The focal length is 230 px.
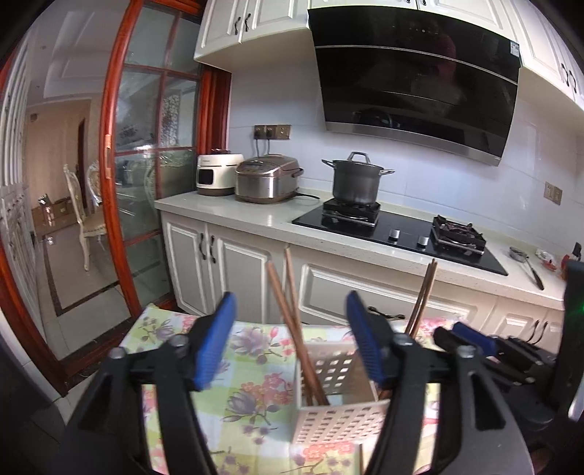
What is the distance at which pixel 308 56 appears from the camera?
91.1 cm

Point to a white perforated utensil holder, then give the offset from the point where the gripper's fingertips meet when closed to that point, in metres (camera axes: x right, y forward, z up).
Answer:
(339, 420), offset (0.049, 0.037, -0.145)

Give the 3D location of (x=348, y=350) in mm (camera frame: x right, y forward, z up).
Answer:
(65, 227, -124)

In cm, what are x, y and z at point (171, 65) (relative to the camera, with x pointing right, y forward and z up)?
(-72.5, 90.8, 105.9)

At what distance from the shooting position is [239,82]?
1219 millimetres

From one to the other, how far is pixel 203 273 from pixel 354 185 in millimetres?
782

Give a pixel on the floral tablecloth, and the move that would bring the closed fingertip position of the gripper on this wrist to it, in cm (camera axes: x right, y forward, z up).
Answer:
[248,365], offset (-7.2, 20.8, -18.0)

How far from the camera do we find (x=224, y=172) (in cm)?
107.4

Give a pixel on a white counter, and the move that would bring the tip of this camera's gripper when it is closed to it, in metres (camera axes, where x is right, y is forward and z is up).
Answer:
[234,215], offset (-0.215, 0.703, 0.130)

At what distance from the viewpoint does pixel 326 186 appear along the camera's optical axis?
1204mm

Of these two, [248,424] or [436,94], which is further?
[436,94]

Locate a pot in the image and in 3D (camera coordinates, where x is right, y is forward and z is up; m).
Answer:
(356, 182), at (0.240, 0.787, 0.213)

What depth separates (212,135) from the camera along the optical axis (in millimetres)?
1363

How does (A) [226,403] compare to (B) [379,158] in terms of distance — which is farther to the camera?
(B) [379,158]

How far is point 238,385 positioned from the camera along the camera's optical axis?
0.978 feet

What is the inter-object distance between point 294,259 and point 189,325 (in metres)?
0.426

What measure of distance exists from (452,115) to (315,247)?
0.823 meters

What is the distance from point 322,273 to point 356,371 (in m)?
0.502

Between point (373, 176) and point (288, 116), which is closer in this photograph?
point (373, 176)

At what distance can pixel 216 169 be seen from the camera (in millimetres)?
1061

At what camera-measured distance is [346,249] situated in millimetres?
636
